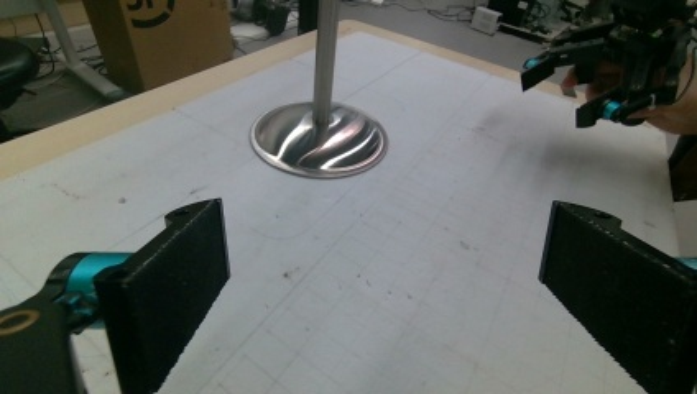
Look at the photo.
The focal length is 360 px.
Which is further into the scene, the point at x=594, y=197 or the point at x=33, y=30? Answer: the point at x=33, y=30
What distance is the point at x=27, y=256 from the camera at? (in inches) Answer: approx. 9.4 inches
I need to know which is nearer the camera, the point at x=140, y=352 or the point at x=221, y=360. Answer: the point at x=140, y=352
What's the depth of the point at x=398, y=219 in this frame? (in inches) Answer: approx. 12.1 inches
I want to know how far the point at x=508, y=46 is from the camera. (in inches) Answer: approx. 108.1 inches
